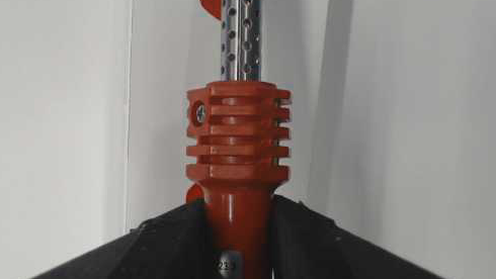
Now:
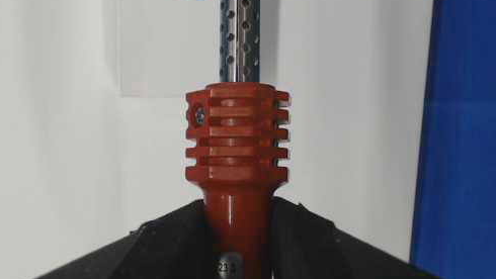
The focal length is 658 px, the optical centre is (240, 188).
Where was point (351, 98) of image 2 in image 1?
out of view
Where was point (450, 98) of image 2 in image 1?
out of view
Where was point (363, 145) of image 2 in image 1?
out of view
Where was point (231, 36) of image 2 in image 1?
moved
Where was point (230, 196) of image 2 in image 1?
moved
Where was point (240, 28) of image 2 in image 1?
moved
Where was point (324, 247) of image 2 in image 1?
on the gripper
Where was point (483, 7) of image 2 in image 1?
out of view
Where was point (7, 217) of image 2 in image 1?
out of view
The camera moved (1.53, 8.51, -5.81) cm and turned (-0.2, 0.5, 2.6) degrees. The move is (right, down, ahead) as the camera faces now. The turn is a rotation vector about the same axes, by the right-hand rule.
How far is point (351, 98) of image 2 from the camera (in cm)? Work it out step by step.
Match in image 1: out of view, so can't triangulate
Estimated depth ≈ 31.0 cm
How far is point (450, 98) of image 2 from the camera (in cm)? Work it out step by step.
Match in image 1: out of view, so can't triangulate
Estimated depth ≈ 32.0 cm
